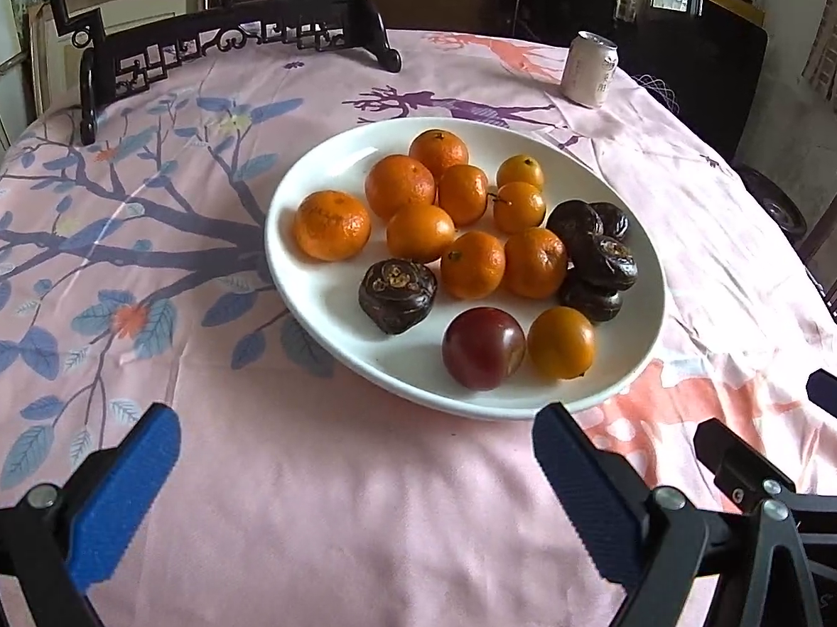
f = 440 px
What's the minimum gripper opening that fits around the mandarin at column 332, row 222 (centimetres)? 4.5 cm
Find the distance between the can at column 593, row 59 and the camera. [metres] 0.422 m
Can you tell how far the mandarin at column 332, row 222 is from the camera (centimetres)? 24.1 cm
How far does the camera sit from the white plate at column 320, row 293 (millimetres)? 241 mm
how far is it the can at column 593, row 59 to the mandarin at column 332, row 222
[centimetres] 42.4 cm
